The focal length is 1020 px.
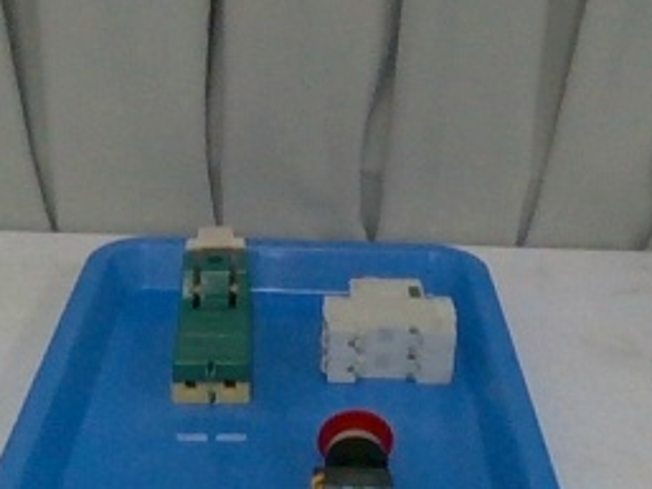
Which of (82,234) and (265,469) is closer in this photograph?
(265,469)

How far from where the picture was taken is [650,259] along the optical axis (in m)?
0.759

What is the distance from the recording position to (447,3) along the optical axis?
0.658 meters

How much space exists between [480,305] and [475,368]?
0.159 ft

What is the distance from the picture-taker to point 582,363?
625 millimetres

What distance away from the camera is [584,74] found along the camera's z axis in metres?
0.689

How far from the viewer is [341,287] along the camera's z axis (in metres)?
0.682

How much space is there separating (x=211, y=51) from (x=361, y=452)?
0.320 meters

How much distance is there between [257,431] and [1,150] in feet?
0.987

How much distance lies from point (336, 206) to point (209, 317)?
17.7 cm

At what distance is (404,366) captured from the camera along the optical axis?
0.590 meters

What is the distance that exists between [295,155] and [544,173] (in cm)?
17.7

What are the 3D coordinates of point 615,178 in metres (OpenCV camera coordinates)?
(0.204, -0.046, 0.733)

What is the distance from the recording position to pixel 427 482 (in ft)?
1.684

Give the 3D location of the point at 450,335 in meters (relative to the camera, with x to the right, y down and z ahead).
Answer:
(0.070, 0.053, 0.580)

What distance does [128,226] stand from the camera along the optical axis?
0.748m

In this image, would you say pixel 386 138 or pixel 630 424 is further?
pixel 386 138

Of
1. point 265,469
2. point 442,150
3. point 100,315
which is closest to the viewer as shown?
point 265,469

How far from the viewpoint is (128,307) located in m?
0.658

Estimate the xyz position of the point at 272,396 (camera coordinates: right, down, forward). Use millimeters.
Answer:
(-31, 88, 577)

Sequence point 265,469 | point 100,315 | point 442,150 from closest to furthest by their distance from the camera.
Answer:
point 265,469 → point 100,315 → point 442,150

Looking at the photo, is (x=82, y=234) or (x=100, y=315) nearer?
(x=100, y=315)

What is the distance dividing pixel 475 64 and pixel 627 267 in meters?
0.191
